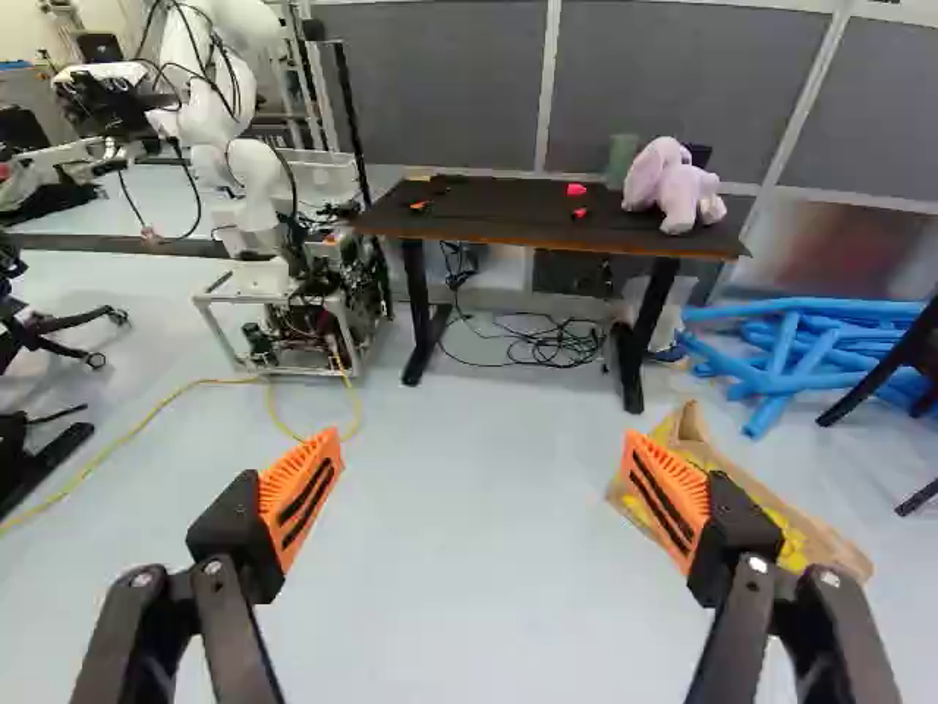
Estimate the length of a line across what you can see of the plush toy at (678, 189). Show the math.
Physical size ≈ 30.2 cm
Edge pixels: (632, 164), (724, 215)
Apparent size = √((724 − 632)² + (215 − 164)²) = 105 px
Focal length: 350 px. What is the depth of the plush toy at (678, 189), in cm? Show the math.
Distance from the camera = focal length × physical size / apparent size = 350 × 30.2 / 105 = 100.7 cm
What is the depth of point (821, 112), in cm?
117.9
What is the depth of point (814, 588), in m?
0.099
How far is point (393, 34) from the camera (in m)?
1.229
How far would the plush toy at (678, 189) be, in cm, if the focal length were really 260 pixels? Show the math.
Distance from the camera = focal length × physical size / apparent size = 260 × 30.2 / 105 = 74.8 cm
